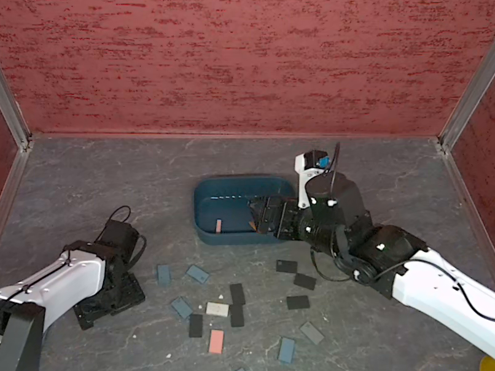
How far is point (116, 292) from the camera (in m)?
0.770
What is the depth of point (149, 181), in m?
1.137
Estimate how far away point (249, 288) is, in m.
0.953
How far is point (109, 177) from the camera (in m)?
1.147
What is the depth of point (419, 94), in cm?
115.4
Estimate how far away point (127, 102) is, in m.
1.173
